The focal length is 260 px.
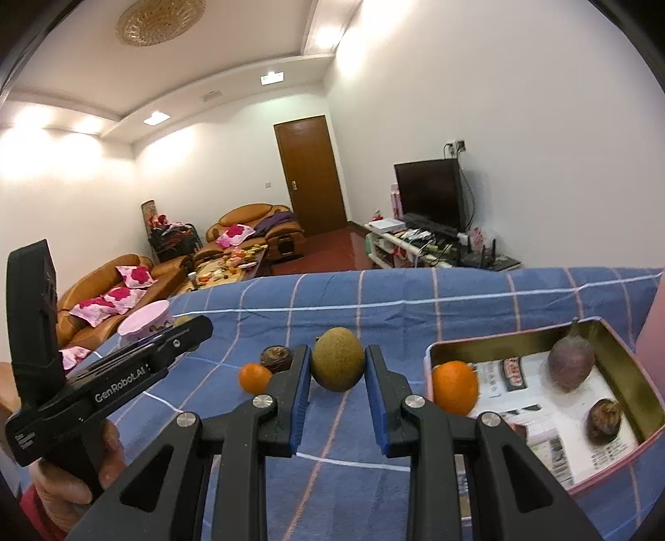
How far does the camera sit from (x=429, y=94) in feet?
4.281

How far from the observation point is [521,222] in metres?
1.011

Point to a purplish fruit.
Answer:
(569,361)

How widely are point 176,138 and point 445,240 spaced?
14.648ft

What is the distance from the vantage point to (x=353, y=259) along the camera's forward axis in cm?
298.1

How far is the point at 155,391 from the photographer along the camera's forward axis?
0.857 feet

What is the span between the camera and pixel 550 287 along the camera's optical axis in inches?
8.30

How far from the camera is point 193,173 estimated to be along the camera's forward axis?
3.515 meters

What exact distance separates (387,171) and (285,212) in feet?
5.454

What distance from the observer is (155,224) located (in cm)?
324.8

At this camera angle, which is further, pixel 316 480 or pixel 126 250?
pixel 126 250

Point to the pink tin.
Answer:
[515, 332]

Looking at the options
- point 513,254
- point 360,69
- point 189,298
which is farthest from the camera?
point 360,69

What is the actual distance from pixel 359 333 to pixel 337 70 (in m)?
3.886

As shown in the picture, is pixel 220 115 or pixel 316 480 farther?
pixel 220 115

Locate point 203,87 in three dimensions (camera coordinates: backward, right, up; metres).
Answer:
(-2.427, -1.866, 2.820)

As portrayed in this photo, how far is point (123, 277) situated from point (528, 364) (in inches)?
132.95

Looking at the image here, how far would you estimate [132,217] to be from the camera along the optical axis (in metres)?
3.144

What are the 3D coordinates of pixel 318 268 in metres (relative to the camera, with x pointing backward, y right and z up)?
(-2.901, -0.192, 0.206)
